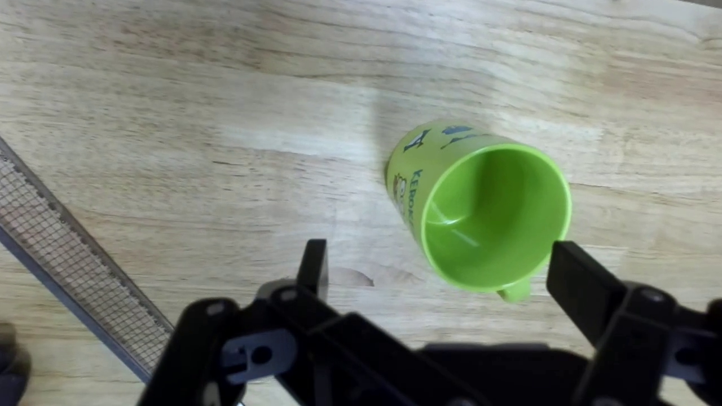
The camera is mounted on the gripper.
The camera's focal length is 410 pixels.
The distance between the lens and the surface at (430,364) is 8.0 cm.
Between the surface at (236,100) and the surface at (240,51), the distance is 3.1 cm.
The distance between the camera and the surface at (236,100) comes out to 27.1 cm.
